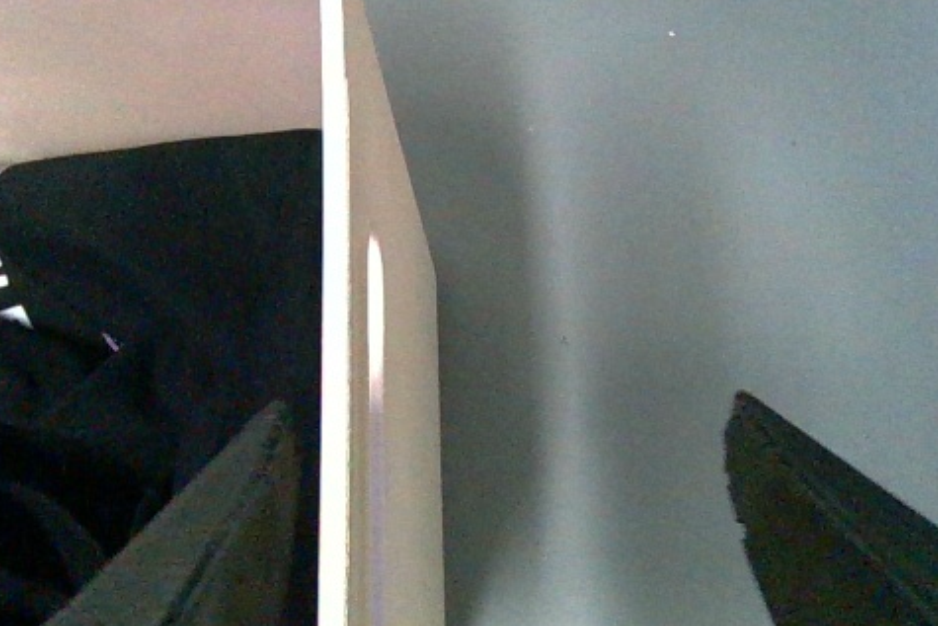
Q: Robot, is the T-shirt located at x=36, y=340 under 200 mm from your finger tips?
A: Nope
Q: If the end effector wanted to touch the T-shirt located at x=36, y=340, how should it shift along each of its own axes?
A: Left: 153 mm, down: 106 mm, forward: 155 mm
